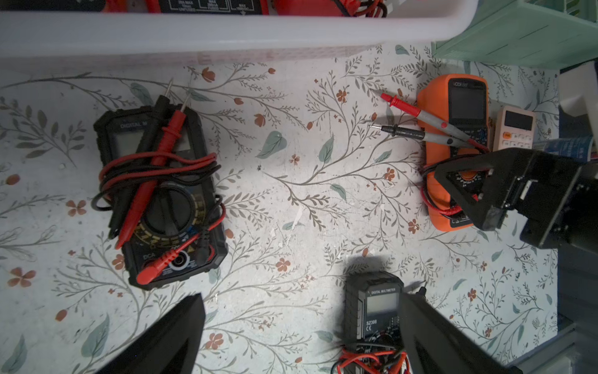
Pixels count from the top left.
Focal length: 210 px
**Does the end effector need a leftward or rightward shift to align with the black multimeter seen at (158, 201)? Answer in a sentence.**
To reach the black multimeter seen at (158, 201), the hand has to go left.

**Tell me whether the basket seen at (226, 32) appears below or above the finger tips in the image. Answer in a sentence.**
In the image, the basket seen at (226, 32) is above the finger tips.

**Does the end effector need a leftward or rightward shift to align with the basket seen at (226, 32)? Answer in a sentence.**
To reach the basket seen at (226, 32), the hand has to go left.

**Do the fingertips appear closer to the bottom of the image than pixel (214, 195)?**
Yes.

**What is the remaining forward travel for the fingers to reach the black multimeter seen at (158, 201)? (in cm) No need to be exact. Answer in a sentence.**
The gripper's remaining advance to be level with the black multimeter seen at (158, 201) is 7 centimeters.

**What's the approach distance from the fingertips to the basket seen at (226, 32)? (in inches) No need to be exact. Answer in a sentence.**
Looking down the gripper's axis, the fingertips are behind the basket seen at (226, 32) by 2 inches.

